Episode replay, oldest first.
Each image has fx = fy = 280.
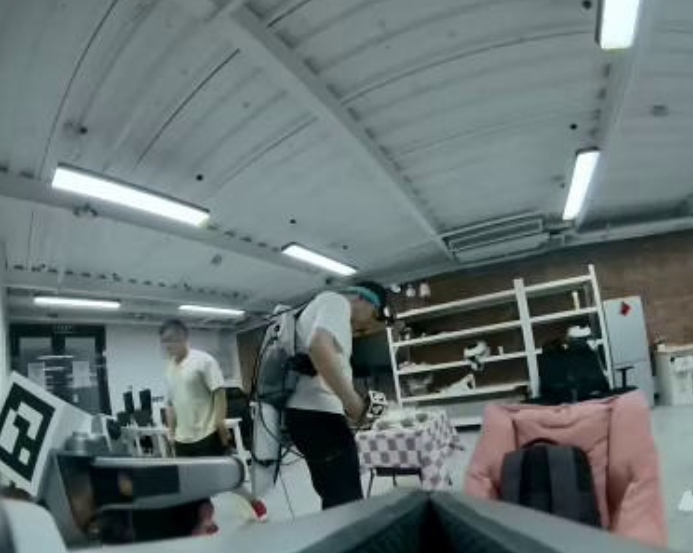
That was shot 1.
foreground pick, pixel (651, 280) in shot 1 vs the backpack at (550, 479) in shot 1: The backpack at (550, 479) in shot 1
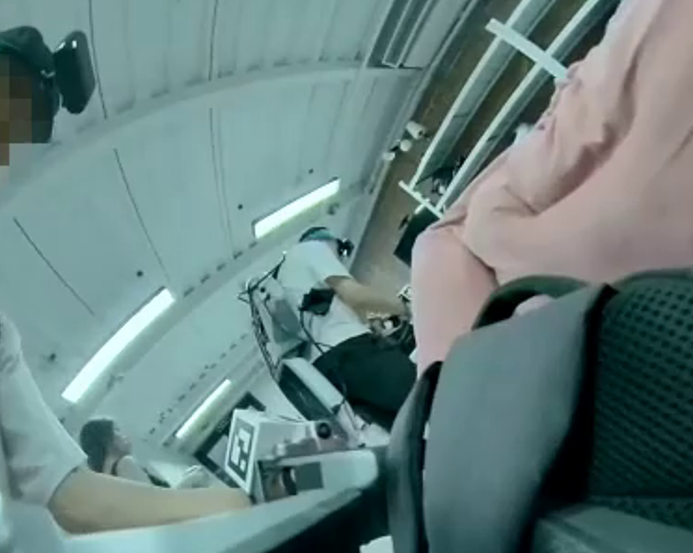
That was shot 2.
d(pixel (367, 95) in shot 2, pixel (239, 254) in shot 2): 2.35 metres
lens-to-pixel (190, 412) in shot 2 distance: 4.10 metres
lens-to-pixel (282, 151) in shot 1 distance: 2.39 metres
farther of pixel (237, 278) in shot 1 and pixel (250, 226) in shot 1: Pixel (237, 278) in shot 1
